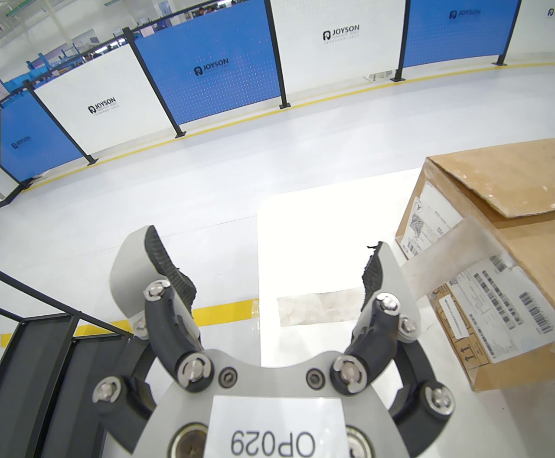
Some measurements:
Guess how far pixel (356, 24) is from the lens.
2024 millimeters

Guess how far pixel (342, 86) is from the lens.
2469 millimeters

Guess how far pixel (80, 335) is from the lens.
1091 millimeters

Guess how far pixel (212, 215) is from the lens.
1509 millimeters

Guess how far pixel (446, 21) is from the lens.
1981 millimeters

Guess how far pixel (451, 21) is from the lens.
1981 millimeters

